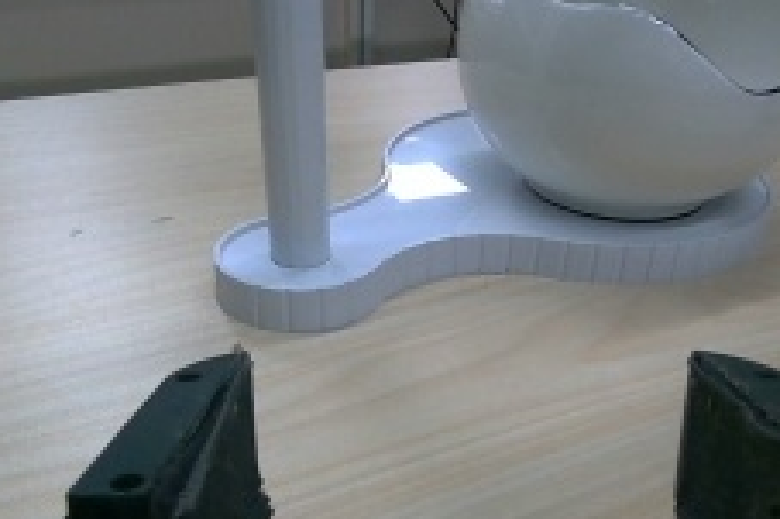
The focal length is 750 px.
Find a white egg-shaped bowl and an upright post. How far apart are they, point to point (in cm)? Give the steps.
White egg-shaped bowl: pixel (630, 94), depth ≈ 23.0 cm
Upright post: pixel (290, 108), depth ≈ 21.4 cm
Offset across the image ≈ 10.3 cm
Depth offset = 23.0 - 21.4 = 1.6 cm
Straight-line distance = √(offset across the image² + depth offset²) = √(10.3² + 1.6²) = 10.4 cm
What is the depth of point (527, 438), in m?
0.193
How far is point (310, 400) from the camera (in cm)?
20.4
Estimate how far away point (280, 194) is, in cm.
22.9
